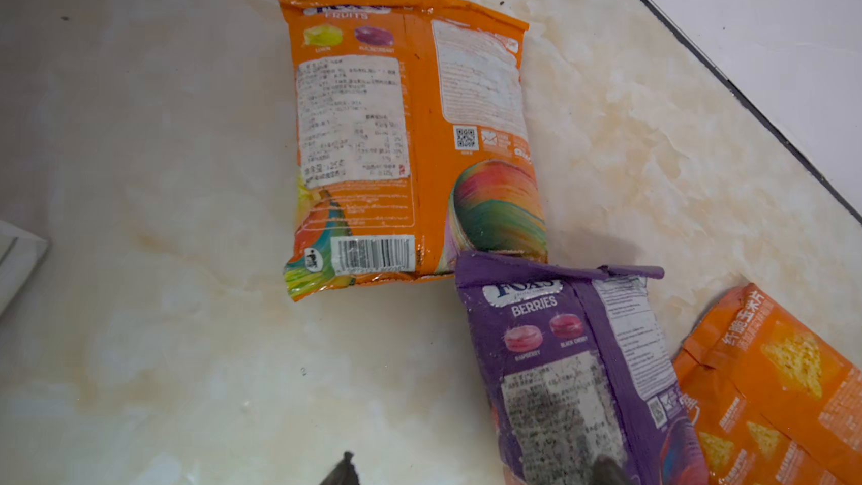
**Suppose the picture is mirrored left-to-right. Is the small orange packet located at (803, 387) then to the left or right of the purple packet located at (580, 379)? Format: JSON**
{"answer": "left"}

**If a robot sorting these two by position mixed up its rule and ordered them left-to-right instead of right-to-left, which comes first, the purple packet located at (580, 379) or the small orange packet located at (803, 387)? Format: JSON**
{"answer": "the purple packet"}

